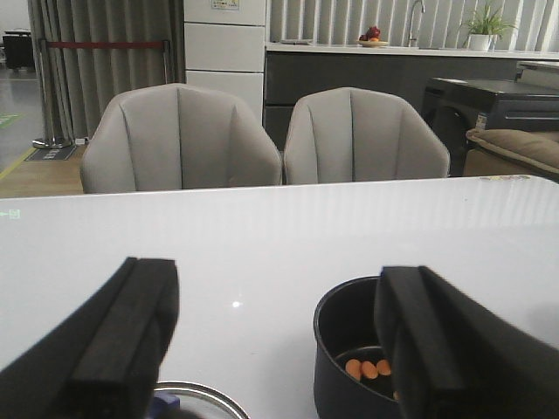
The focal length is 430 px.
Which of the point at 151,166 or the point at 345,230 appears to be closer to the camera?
the point at 345,230

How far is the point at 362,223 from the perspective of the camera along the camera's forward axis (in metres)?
0.774

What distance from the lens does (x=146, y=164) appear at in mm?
1108

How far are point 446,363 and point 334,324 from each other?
364mm

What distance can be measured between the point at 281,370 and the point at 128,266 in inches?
14.53

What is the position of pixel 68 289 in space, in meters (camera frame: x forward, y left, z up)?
(0.551, 0.270, -0.127)

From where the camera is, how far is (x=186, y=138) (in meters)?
1.155

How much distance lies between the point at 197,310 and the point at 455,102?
2005mm

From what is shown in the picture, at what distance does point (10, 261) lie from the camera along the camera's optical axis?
607 mm

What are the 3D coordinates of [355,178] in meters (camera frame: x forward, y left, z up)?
(1.290, -0.225, 0.035)

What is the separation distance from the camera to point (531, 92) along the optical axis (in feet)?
6.414

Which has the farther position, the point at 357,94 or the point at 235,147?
the point at 357,94

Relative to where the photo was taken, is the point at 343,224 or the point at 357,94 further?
the point at 357,94

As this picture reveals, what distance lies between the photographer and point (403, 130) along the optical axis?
1248 millimetres

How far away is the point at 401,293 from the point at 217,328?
42.5 cm

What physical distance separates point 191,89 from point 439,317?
1.154m

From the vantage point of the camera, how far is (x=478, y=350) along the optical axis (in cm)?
7.8

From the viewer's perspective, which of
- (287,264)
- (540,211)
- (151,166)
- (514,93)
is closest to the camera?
(287,264)

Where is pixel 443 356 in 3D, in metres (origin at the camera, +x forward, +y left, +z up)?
(0.082, -0.031, -0.032)

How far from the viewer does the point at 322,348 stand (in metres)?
0.338

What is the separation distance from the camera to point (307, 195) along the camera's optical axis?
0.889m

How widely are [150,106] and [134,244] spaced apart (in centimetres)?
54.7

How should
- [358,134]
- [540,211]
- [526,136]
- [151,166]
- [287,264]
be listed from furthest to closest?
[526,136], [358,134], [151,166], [540,211], [287,264]
